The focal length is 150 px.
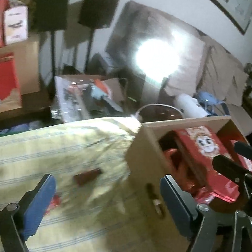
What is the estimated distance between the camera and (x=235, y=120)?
1273mm

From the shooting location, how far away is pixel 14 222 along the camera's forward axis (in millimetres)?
51

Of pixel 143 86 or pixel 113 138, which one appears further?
pixel 143 86

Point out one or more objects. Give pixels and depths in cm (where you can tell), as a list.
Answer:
- small red packet [55, 202]
- yellow checked cloth [11, 155]: 24.7 cm
- cardboard box [145, 159]: 24.5 cm

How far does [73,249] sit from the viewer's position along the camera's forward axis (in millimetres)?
179

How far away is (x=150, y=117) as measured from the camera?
1.974 ft

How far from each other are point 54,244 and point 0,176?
0.172 meters

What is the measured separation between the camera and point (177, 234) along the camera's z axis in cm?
17.5

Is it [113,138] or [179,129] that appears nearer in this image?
[179,129]

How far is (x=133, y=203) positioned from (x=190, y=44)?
41.93 inches

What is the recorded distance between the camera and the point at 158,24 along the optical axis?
2.422 feet

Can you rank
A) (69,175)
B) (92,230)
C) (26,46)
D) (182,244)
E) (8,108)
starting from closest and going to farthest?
(182,244) < (92,230) < (69,175) < (26,46) < (8,108)

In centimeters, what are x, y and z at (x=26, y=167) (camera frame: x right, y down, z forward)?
(-19.9, 8.1, 24.6)

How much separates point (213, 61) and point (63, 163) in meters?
1.387

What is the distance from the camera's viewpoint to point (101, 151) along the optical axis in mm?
330

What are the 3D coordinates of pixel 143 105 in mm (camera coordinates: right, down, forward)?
(76, -88, 632)

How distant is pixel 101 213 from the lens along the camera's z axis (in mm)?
242

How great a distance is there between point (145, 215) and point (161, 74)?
0.514 m
